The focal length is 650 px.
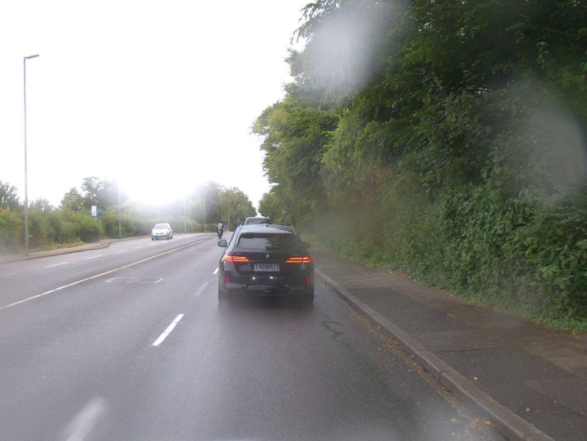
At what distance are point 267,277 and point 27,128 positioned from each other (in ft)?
86.9

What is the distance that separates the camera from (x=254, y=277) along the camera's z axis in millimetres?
11587

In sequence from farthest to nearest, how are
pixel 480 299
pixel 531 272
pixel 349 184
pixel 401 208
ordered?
pixel 349 184 > pixel 401 208 > pixel 480 299 > pixel 531 272

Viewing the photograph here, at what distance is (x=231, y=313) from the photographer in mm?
11529

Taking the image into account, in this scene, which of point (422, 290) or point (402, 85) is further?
point (422, 290)

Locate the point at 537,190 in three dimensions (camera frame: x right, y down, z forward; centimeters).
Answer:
(359, -42, 972)

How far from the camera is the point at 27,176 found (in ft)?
110

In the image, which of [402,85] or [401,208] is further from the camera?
[401,208]

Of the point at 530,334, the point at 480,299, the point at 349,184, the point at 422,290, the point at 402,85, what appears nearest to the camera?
the point at 530,334

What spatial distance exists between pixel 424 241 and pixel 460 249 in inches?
87.3

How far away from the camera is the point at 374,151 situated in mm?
15150

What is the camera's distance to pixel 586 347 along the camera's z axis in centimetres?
743

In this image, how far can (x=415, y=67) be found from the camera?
43.5 ft

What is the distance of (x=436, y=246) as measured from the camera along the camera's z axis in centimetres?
1408

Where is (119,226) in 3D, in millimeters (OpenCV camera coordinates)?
(-20159, 697, 74617)

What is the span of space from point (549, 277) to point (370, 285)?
7.16m

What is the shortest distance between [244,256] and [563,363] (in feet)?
19.9

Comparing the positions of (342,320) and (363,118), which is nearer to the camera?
(342,320)

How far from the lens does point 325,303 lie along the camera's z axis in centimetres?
1170

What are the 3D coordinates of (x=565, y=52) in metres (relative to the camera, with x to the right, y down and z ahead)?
(4.49, -2.64, 10.96)

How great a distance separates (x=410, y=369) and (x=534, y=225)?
3.65 metres

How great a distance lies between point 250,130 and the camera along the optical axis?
190 feet

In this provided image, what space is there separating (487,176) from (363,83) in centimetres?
516
